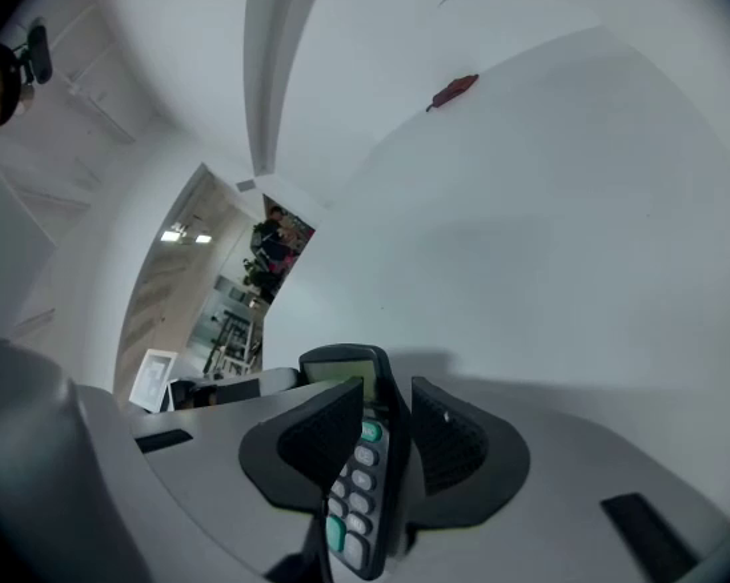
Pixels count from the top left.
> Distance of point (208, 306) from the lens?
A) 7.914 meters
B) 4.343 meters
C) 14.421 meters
B
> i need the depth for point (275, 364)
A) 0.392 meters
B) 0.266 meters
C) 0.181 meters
A
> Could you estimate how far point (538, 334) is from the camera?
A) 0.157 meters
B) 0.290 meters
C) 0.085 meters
C
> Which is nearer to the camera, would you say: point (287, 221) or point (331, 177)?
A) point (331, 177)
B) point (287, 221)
A
